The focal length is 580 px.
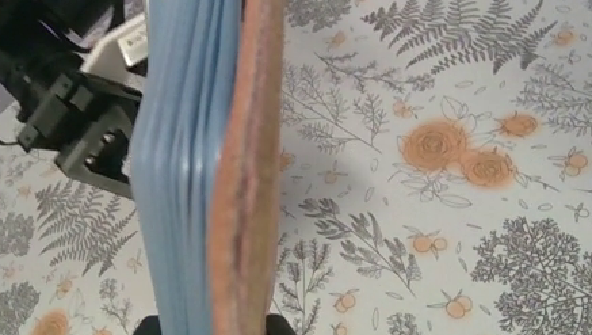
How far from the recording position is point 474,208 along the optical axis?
15.63 inches

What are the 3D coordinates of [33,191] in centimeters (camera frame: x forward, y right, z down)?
(58.0, -27.6, 2.6)

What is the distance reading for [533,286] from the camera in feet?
1.176

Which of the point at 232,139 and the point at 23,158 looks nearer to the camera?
the point at 232,139

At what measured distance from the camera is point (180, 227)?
2.31 inches

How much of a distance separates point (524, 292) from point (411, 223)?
0.080m

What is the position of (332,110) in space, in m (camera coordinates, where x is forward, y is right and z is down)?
(0.488, 0.028, -0.047)

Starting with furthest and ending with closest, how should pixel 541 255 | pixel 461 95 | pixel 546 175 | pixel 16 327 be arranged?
pixel 16 327, pixel 461 95, pixel 546 175, pixel 541 255

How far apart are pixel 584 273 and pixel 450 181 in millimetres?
97

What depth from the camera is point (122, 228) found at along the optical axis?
0.501 meters

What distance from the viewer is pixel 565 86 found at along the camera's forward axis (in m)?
0.424

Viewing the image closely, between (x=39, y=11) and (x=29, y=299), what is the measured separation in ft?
0.841

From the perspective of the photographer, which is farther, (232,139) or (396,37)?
(396,37)

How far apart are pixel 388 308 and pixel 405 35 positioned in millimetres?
238

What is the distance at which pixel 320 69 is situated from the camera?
52.0 centimetres

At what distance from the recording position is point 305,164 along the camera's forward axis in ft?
1.536

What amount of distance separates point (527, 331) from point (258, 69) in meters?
0.328

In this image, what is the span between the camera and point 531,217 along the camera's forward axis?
381 mm

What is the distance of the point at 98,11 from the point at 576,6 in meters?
0.359

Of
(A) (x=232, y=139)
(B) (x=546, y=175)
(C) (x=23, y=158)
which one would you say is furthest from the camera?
(C) (x=23, y=158)

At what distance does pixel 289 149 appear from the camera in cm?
48.2

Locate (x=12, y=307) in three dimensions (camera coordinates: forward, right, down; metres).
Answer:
(0.498, -0.255, 0.126)

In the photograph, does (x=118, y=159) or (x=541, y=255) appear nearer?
(x=541, y=255)
